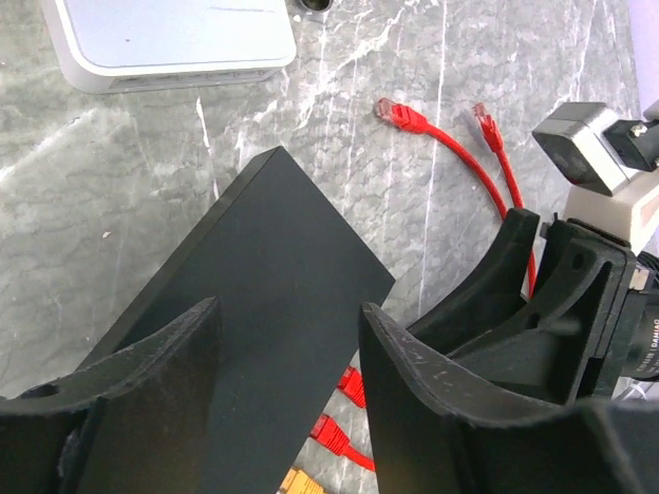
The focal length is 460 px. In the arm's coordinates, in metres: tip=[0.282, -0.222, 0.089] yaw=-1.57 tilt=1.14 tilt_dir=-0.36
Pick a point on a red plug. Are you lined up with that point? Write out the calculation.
Red plug: pixel (351, 385)
Going straight down, the gripper lands at: (193, 309)
Error right in the picture ≈ 0.084 m
Error up in the picture ≈ -0.039 m
Picture right, in the arm's axes = (cos(yaw), sin(yaw)) = (cos(-1.57), sin(-1.57)) = (0.001, -1.000)
Picture up, in the arm's axes = (-sin(yaw), cos(yaw)) = (1.000, 0.001)
Move = error right · picture right + error up · picture up = 0.084 · (0.001, -1.000) + (-0.039) · (1.000, 0.001) = (-0.039, -0.084) m
Target = tip + move = (0.282, -0.222) + (-0.039, -0.084) = (0.243, -0.306) m
Distance to move = √((-0.039)² + (-0.084)²) = 0.093 m
Lined up (within 0.02 m)? 0.093 ≥ 0.02, so no
